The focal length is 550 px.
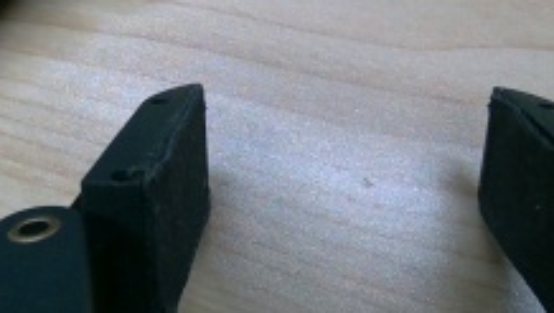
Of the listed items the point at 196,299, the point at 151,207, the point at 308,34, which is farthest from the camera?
the point at 308,34

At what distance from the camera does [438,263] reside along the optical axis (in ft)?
0.33

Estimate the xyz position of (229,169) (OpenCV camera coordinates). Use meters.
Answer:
(-0.009, 0.002, 0.111)

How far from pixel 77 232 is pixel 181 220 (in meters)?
0.02

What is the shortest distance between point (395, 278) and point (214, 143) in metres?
0.04

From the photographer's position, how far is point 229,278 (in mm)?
101

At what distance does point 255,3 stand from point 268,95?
2.5 cm

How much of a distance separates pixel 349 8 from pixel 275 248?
5.9cm

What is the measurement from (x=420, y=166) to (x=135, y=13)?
0.240 feet

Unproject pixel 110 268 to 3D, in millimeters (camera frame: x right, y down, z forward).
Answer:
(-20, 14, 71)

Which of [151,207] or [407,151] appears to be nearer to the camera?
[151,207]

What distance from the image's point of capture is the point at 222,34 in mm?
125

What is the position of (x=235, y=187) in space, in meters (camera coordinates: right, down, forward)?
(-0.008, 0.006, 0.109)

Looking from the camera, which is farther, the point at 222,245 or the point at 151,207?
the point at 222,245

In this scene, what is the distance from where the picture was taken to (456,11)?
0.412 feet

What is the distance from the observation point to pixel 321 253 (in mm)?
103

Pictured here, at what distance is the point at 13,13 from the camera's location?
129 millimetres

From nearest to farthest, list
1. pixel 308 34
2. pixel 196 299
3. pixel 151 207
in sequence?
pixel 151 207 < pixel 196 299 < pixel 308 34

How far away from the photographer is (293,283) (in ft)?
0.33

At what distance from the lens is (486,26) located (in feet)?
0.40

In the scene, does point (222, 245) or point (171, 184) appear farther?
point (222, 245)

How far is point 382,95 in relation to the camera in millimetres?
117
